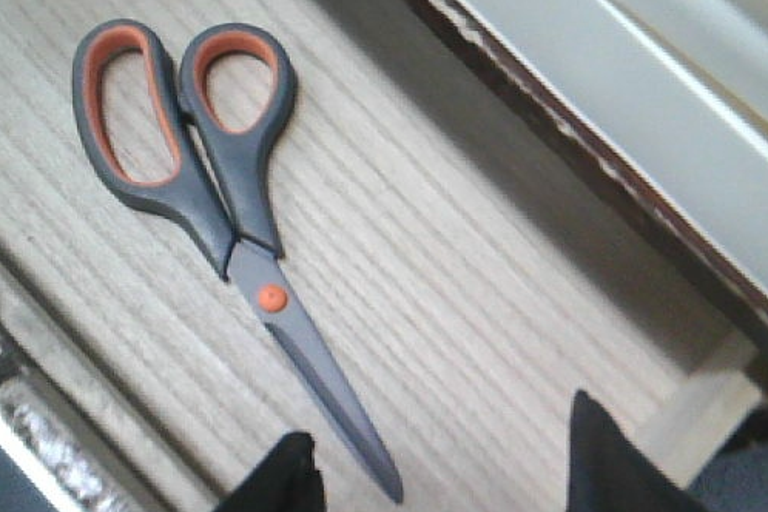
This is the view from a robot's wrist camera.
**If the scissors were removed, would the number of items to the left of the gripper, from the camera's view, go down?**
yes

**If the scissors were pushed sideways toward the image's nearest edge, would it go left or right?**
left

